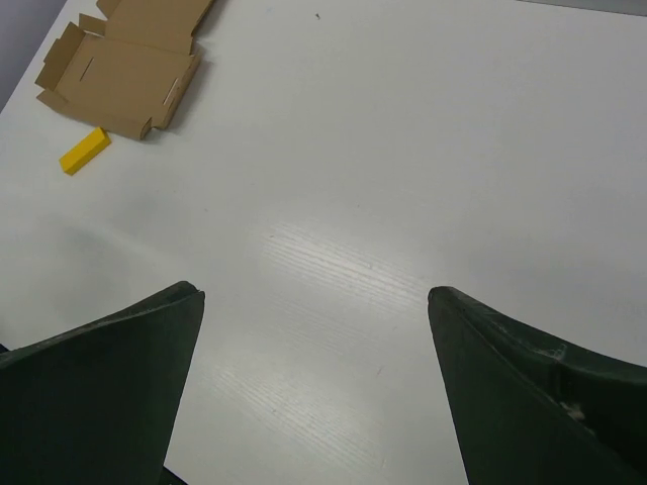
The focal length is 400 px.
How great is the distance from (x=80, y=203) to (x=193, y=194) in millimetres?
201

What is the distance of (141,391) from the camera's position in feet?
0.322

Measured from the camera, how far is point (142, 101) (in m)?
0.624

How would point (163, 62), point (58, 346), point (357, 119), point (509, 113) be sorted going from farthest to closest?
point (163, 62) > point (357, 119) > point (509, 113) > point (58, 346)

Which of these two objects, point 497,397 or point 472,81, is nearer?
point 497,397

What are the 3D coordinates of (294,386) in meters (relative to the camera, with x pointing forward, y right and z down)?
(0.450, -0.030, 0.167)

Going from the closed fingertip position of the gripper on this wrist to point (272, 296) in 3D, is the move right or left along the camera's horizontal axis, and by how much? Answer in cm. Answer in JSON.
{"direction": "left", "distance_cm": 5.7}

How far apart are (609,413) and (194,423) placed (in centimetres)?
49.6

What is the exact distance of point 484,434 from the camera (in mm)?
98

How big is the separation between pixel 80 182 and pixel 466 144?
0.572 metres

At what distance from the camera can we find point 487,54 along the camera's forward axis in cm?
48.9

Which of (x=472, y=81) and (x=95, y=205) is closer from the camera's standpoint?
(x=472, y=81)

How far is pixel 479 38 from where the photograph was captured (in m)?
0.497

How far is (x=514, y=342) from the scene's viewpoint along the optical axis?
0.086m

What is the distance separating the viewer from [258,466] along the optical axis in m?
0.438

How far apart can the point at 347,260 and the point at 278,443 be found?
8.63 inches

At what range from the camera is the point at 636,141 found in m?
0.418

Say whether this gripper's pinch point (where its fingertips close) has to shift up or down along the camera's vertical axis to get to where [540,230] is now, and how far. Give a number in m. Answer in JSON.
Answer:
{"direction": "up", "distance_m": 0.028}

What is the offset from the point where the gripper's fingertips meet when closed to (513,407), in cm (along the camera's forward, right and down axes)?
(-6.5, 4.4, 1.7)

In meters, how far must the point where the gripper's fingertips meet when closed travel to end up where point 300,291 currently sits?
0.331

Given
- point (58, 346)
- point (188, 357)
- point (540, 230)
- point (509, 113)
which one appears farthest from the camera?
point (509, 113)

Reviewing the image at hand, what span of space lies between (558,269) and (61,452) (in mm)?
447

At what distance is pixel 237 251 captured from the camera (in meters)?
0.514

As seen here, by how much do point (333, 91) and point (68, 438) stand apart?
0.525 metres

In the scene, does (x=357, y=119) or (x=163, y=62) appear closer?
(x=357, y=119)

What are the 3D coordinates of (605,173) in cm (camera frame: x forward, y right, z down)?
(41.8, 30.3, -7.0)

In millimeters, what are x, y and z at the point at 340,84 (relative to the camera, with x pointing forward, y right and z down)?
(536, 26, -210)
